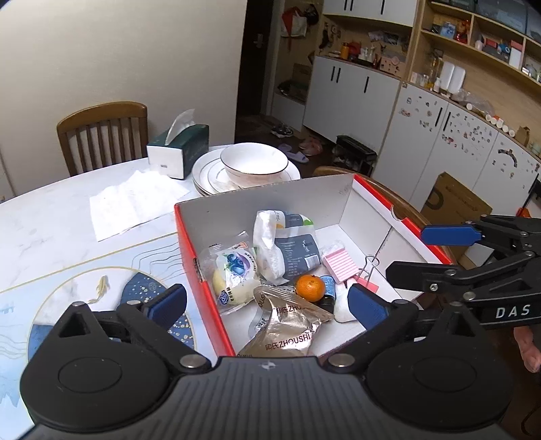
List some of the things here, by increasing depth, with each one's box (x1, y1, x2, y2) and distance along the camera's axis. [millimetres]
1. gold foil snack package: [238, 285, 333, 357]; 238 mm
2. clear plastic snack package: [199, 232, 261, 315]; 292 mm
3. white and blue package: [253, 210, 321, 285]; 328 mm
4. pink striped eraser: [323, 248, 360, 283]; 335 mm
5. metal binder clip: [359, 255, 380, 283]; 382 mm
6. red and white box: [175, 175, 450, 356]; 424 mm
7. white paper napkin: [90, 171, 189, 241]; 444 mm
8. white plate: [192, 149, 301, 195]; 451 mm
9. white bowl: [220, 143, 288, 186]; 453 mm
10. green tissue box: [147, 124, 209, 179]; 472 mm
11. brown wooden chair: [313, 166, 456, 264]; 488 mm
12. brown wooden chair: [57, 102, 148, 176]; 948 mm

